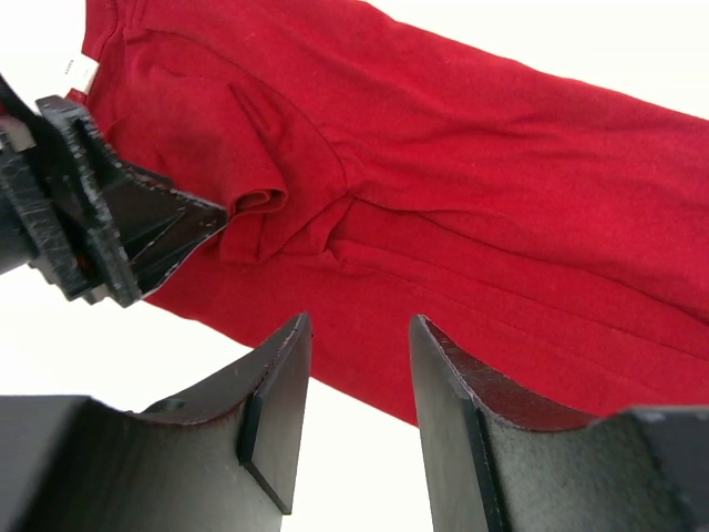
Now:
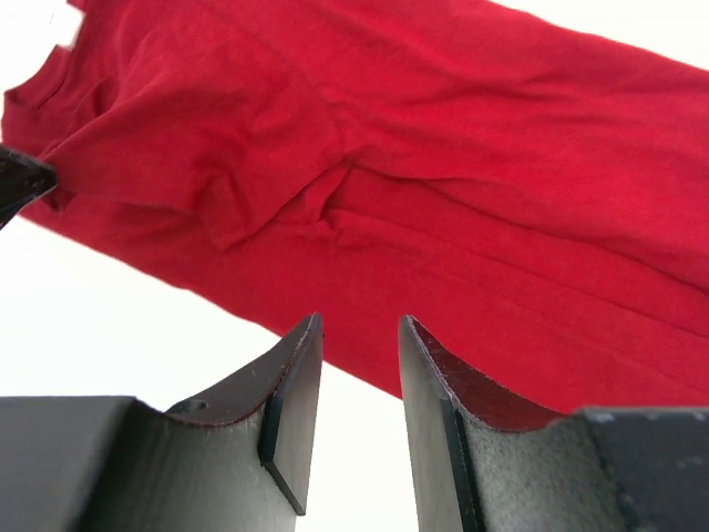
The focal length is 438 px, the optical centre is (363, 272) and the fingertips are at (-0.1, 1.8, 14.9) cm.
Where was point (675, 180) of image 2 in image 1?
[651, 208]
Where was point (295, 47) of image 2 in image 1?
[299, 90]
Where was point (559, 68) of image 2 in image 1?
[543, 109]
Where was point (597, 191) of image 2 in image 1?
[581, 219]
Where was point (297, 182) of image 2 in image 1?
[303, 215]
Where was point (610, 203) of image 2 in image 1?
[594, 230]
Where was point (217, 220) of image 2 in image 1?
[226, 251]
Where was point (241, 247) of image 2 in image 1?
[249, 277]
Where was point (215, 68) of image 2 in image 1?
[223, 109]
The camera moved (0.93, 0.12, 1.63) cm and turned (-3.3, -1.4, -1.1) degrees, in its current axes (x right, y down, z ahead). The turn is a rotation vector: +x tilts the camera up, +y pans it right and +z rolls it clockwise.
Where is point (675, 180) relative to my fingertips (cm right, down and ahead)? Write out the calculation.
Match in image 1: (651, 208)
Lens distortion: small
Corrected for the turn = (651, 208) rotated by (3.3, 1.4, 1.1) degrees = (671, 187)
Shift in y = 187 − 180 = 7 px, too small to triangulate
Estimated depth ≈ 25.0 cm
Right of the camera ≈ 18.1 cm
Down from the camera ≈ -5.4 cm
Offset = (right, down, depth) − fingertips = (18.1, -5.4, 25.0) − (-0.1, 1.8, 14.9) = (18.2, -7.2, 10.1) cm
Between the fingers? no
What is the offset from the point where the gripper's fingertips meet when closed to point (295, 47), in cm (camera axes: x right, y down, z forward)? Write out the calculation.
Match in image 1: (299, 90)
Lens distortion: small
Corrected for the turn = (299, 90) rotated by (3.3, 1.4, 1.1) degrees = (312, 59)
Shift in x = 312 − 295 = 17 px
Pixels from centre = 312 − 363 = -51 px
Depth = (focal length × move right − pixels from centre × move ahead) ÷ shift = (438 × 0.93 − (-51) × 1.63) ÷ 17 = (407.34 − (-83.13)) ÷ 17 = 490.47 ÷ 17 = 28.9 cm
Right of the camera ≈ -4.5 cm
Down from the camera ≈ -15.1 cm
Offset = (right, down, depth) − fingertips = (-4.5, -15.1, 28.9) − (-0.1, 1.8, 14.9) = (-4.4, -16.9, 14.0) cm
Between the fingers? no
